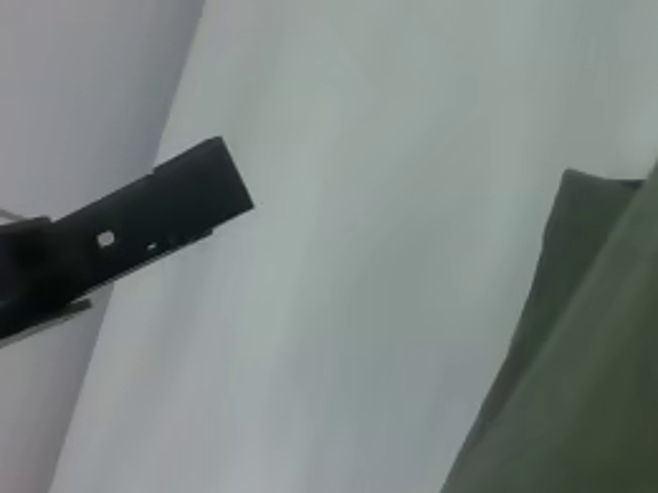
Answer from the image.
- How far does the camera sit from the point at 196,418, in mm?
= 670
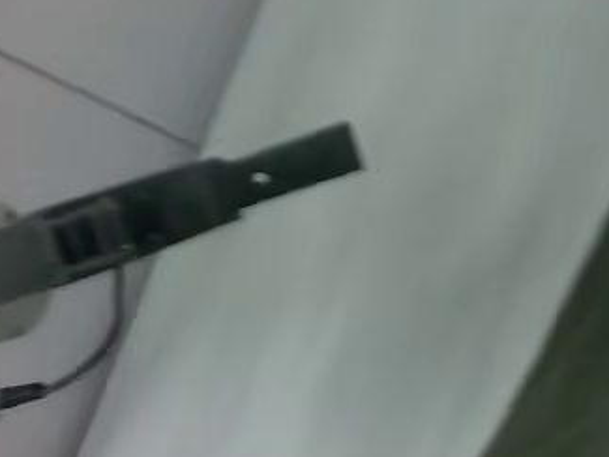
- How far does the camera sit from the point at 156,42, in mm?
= 950
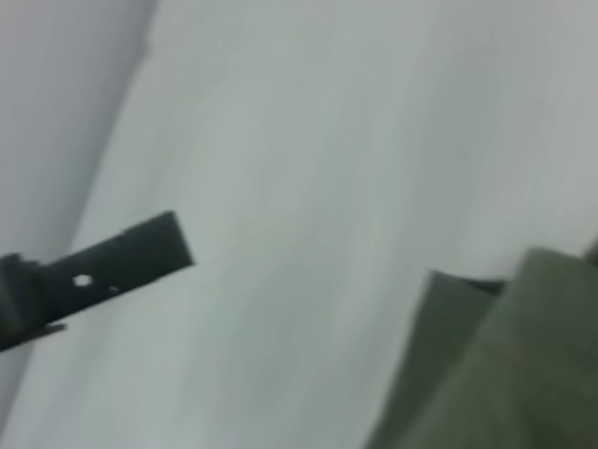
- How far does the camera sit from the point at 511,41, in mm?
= 440
